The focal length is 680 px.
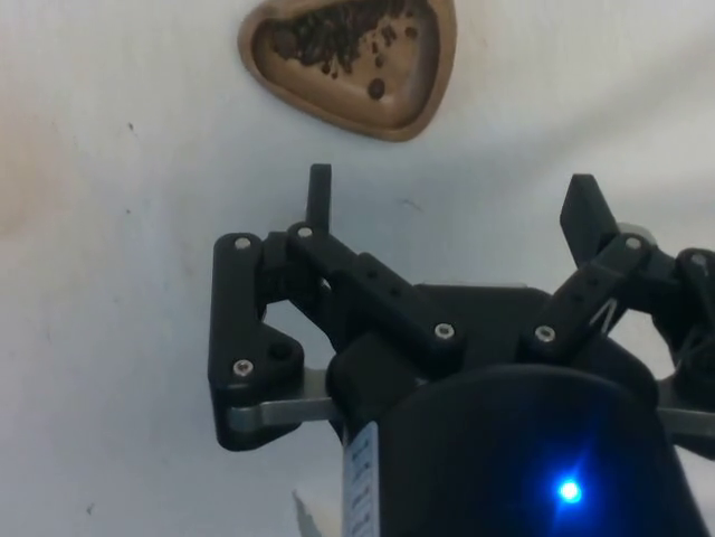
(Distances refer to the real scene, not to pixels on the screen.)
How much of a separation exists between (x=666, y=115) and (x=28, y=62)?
317 mm

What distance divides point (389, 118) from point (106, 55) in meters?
0.136

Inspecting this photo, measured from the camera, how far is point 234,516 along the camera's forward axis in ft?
1.768

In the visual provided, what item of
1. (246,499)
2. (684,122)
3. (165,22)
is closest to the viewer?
(165,22)

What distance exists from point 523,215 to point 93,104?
0.235 meters

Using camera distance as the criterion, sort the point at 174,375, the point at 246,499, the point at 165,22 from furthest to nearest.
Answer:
1. the point at 246,499
2. the point at 174,375
3. the point at 165,22

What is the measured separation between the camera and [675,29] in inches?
13.00

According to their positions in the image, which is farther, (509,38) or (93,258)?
(93,258)

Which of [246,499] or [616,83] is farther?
[246,499]

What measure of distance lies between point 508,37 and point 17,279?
29.7 cm

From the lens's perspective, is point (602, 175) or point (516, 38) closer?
point (516, 38)

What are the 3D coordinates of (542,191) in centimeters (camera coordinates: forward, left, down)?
(38.0, -10.2, -5.0)

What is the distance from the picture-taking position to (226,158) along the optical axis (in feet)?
1.161

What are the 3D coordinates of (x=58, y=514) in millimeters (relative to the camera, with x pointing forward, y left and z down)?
(524, 230, 178)

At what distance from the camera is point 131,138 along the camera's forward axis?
1.129 feet

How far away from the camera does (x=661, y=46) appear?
0.335 m

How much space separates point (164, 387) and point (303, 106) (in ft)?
0.721

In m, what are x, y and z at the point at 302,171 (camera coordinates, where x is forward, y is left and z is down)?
(0.362, 0.031, -0.058)

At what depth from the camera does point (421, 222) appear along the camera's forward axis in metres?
0.386

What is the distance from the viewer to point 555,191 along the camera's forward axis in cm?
38.1

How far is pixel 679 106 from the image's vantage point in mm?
355

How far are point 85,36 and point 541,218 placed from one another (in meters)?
0.254

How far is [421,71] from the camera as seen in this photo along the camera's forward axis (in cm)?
32.6
